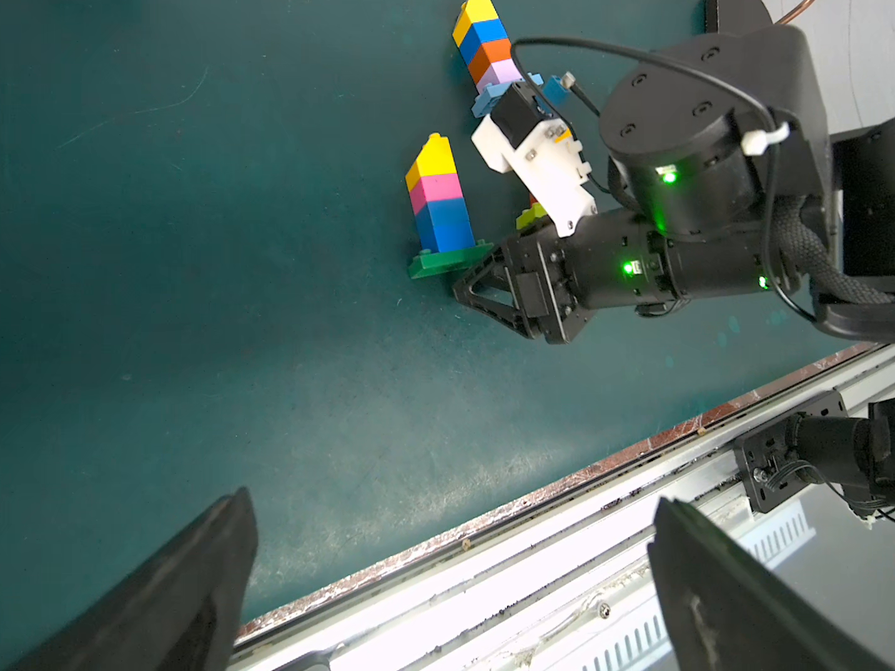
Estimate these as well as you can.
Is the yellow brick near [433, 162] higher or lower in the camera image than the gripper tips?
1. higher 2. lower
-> 1
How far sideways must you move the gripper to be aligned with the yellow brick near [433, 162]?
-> left 1.6 cm
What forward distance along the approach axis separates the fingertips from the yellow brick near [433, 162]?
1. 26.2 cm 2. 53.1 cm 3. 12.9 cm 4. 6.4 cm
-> 1
